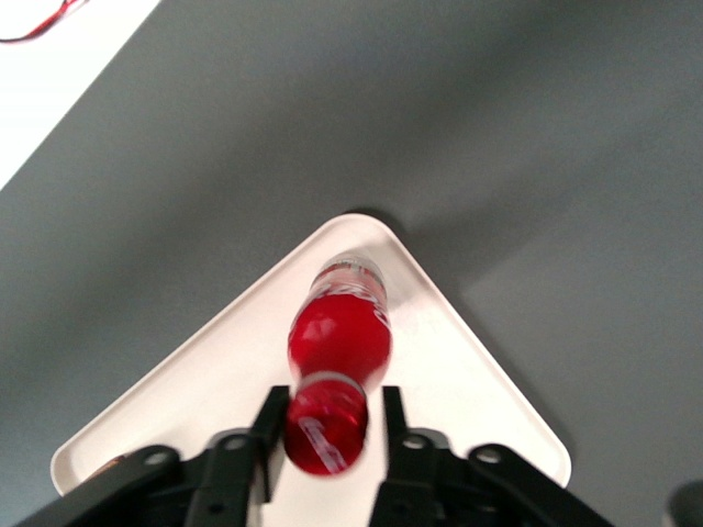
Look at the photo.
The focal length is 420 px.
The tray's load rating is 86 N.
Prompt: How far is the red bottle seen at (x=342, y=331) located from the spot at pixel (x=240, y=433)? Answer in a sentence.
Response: A straight line from the red bottle seen at (x=342, y=331) to the spot at pixel (x=240, y=433) would be 6.0cm long.

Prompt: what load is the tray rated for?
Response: 86 N

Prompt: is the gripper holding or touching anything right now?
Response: The jaws are on either side of a red-capped bottle, but I can't tell for sure if they're touching it.

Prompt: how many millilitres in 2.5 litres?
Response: 2.5 litres is 2500 millilitres.

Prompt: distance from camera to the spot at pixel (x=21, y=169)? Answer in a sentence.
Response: Measured from the camera, the spot at pixel (x=21, y=169) is 32.1cm away.

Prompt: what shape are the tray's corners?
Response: The tray's corners are rounded.

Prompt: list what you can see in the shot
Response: bottle, pale tray, black gripper jaws, grey surface, red and black wire

